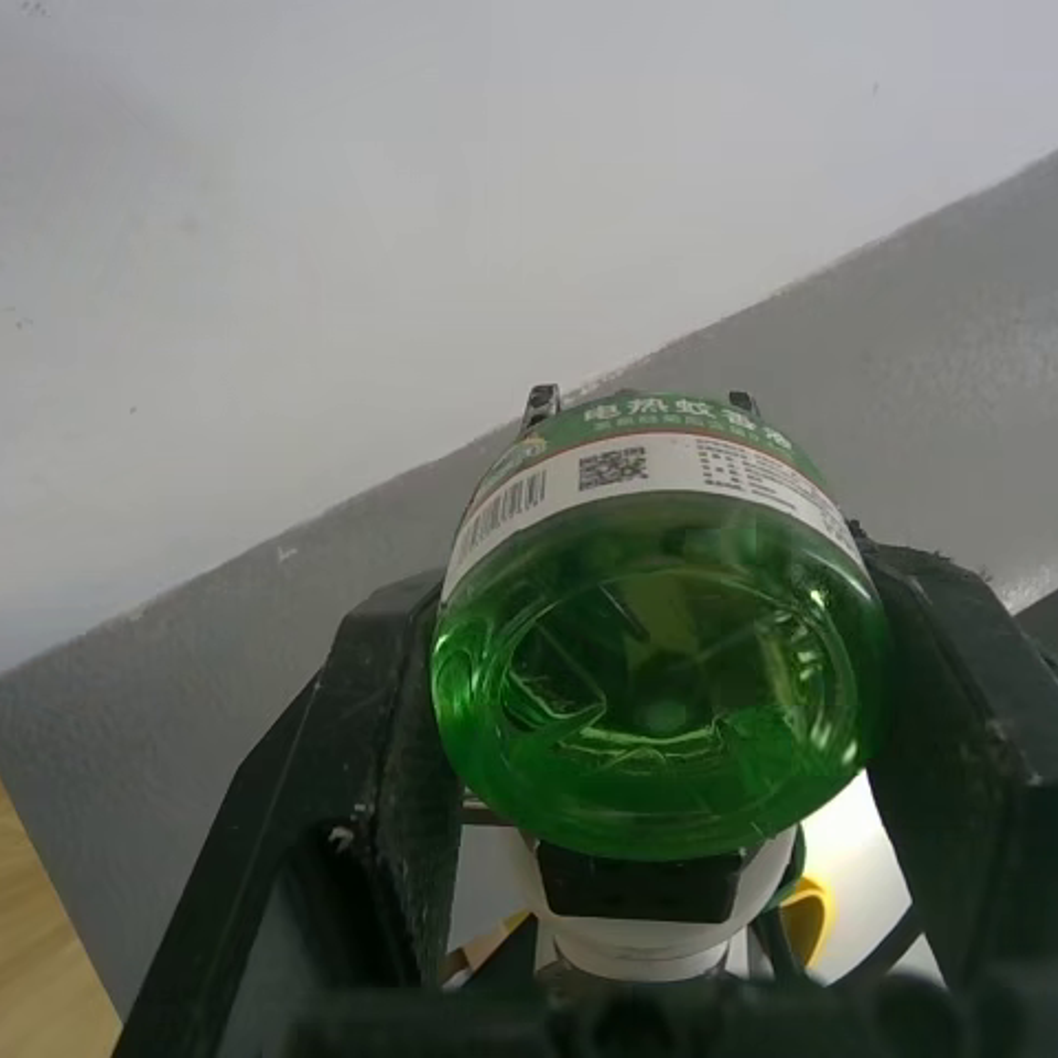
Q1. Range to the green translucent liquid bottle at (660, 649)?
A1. The camera is 7.6 cm from the green translucent liquid bottle at (660, 649).

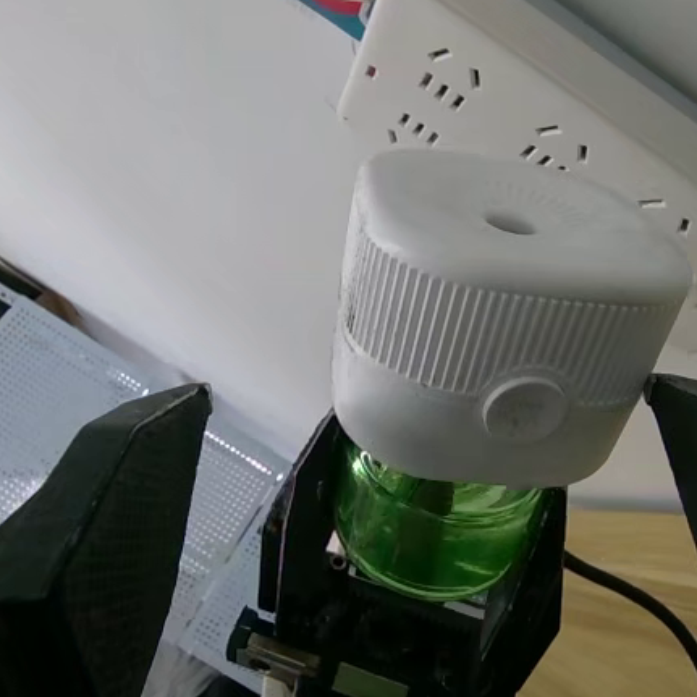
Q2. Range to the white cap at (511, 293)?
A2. The camera is 8.0 cm from the white cap at (511, 293).

